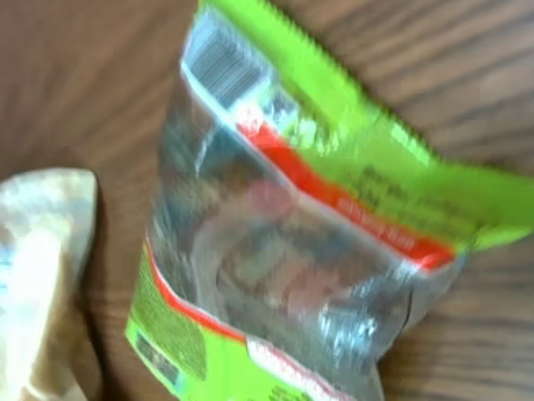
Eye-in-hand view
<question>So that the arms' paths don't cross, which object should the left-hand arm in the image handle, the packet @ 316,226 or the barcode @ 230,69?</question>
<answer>the barcode</answer>
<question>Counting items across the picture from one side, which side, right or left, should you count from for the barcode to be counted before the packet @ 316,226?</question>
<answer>left</answer>
